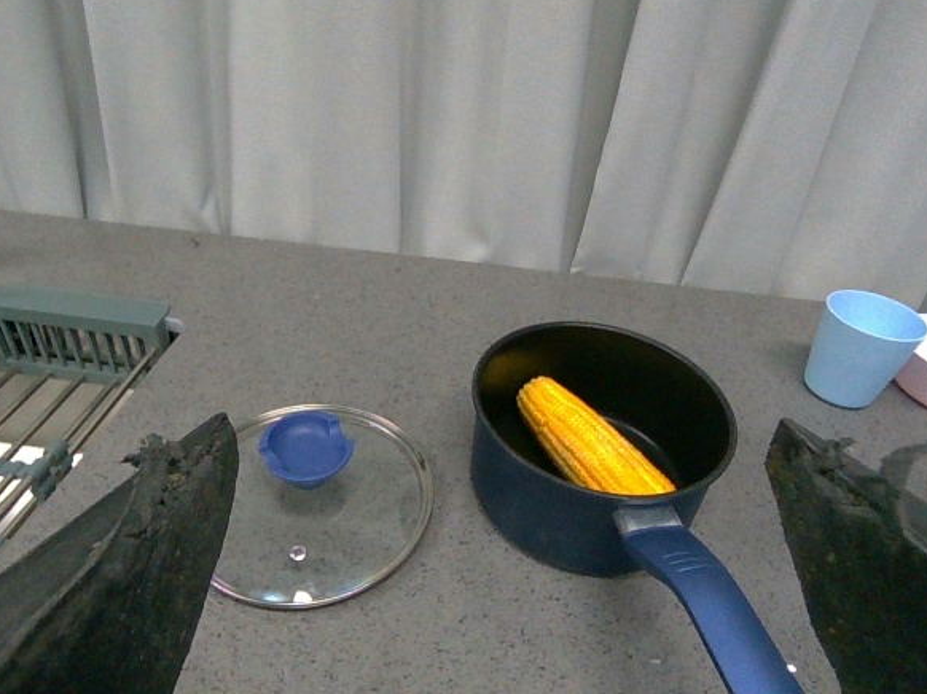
1. Gripper tips nearest to the corn or the pot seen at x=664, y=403?
corn
